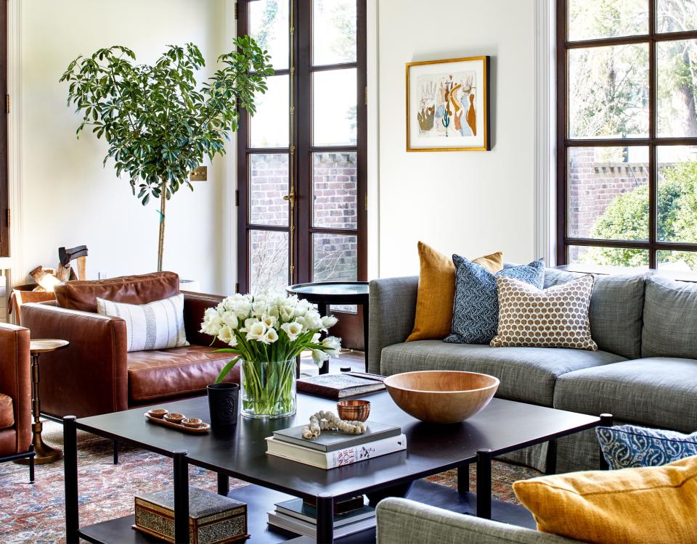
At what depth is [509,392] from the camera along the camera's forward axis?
12.8ft

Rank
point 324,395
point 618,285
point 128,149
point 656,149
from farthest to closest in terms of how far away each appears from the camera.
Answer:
point 128,149
point 656,149
point 618,285
point 324,395

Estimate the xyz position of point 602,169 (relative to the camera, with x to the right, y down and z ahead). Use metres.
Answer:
(1.49, -0.60, 5.36)

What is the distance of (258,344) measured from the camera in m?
2.89

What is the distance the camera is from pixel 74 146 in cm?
638

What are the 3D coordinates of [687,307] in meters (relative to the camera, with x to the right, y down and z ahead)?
(1.46, 0.15, 3.95)

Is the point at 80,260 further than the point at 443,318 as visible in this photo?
Yes

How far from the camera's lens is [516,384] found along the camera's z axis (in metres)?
3.87

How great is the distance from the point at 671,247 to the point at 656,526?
403 centimetres

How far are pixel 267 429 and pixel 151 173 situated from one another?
12.2 feet

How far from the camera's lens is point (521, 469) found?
152 inches

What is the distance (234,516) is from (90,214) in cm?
434

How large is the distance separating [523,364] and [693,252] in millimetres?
1691

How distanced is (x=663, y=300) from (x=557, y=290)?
0.47 meters

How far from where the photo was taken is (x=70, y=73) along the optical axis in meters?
6.10

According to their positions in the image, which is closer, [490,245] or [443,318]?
[443,318]

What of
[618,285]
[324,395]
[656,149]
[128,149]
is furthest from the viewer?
[128,149]

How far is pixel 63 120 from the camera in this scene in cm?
630

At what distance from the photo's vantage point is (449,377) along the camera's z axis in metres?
2.99

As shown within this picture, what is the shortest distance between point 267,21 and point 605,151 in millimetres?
3038

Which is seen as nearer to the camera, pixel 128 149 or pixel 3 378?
pixel 3 378

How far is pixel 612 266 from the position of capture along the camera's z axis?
210 inches

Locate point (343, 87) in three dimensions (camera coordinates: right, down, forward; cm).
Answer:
(-3, -134, 663)
